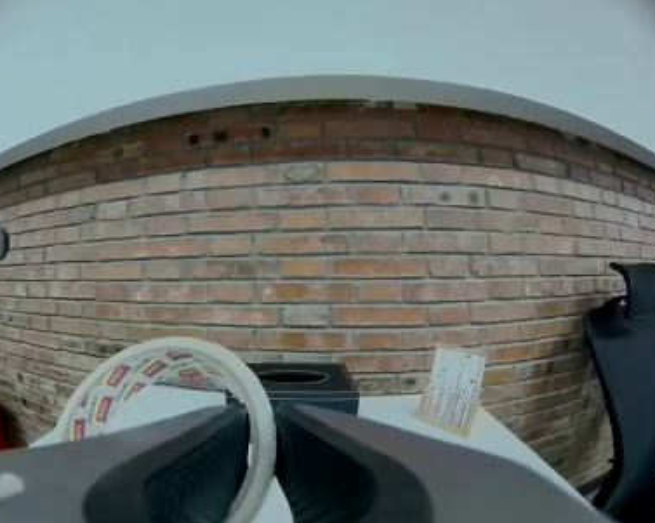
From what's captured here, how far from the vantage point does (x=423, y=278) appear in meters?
0.674

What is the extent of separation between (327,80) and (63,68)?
795 mm

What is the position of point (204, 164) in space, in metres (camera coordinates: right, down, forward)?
(-0.314, -0.263, 0.619)

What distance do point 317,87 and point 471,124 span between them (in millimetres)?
452

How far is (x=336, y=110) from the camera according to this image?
65.4 centimetres

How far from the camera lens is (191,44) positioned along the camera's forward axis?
1.578 feet

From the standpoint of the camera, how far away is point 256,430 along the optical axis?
0.094 m

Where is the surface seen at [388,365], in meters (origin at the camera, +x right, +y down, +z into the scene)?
(0.164, 0.265, 0.663)

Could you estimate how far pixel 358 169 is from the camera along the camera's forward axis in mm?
659

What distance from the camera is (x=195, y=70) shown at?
1.581ft

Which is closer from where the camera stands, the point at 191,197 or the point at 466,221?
the point at 191,197

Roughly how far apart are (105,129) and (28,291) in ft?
2.125

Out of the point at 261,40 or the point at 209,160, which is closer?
the point at 261,40

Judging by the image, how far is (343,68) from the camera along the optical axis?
0.515m

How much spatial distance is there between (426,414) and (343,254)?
39.1cm

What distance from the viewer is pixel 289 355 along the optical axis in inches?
25.07

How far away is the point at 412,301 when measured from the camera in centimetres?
67.0

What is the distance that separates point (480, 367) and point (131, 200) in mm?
904

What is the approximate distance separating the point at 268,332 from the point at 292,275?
0.518ft

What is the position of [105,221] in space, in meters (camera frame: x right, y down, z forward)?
(-0.636, -0.128, 0.586)
